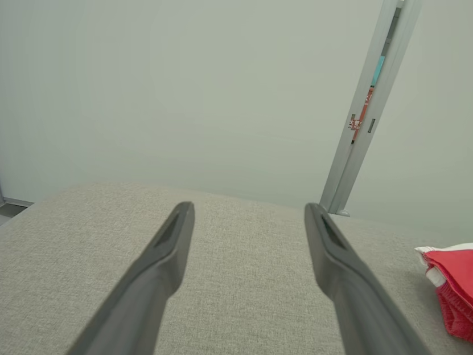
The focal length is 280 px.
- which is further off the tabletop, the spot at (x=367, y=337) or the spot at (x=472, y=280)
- The spot at (x=367, y=337).
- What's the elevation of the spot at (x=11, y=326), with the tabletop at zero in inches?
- 0.0 in.
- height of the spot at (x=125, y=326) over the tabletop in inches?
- 6.1 in.
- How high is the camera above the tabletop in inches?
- 8.3 in.
